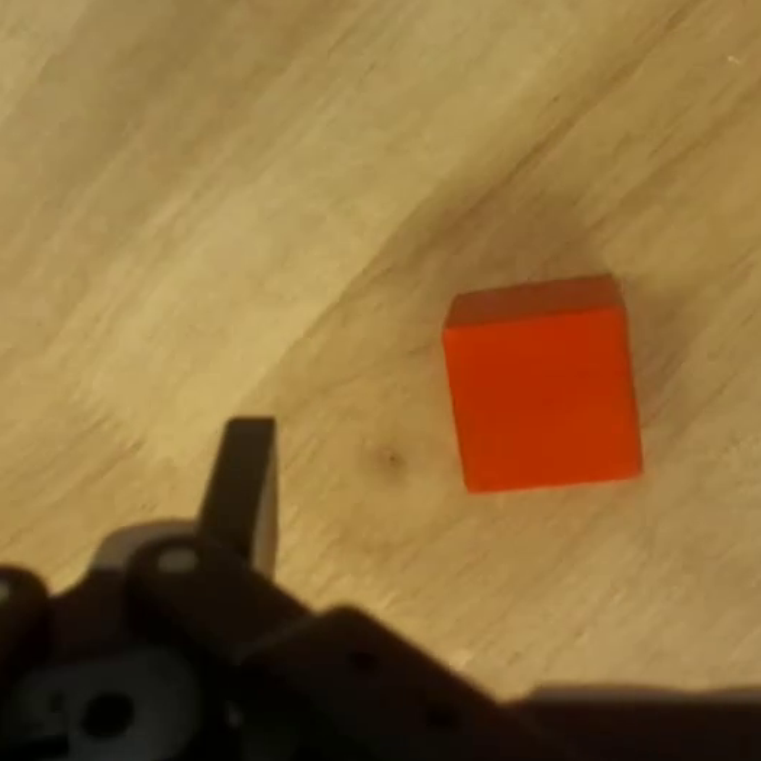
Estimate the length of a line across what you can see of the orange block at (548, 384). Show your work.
Physical size ≈ 3.2 cm
Endpoints: (451, 397), (632, 374)
Size in pixels = √((632 − 451)² + (397 − 374)²) = 182 px
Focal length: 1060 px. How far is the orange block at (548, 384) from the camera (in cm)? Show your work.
Depth = focal length × physical size ÷ size in pixels = 1060 × 3.2 ÷ 182 = 18.6 cm
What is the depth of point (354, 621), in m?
0.097
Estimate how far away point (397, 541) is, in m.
0.233
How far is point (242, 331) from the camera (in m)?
0.226
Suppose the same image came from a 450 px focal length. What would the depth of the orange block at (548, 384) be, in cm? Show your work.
Depth = focal length × physical size ÷ size in pixels = 450 × 3.2 ÷ 182 = 7.9 cm
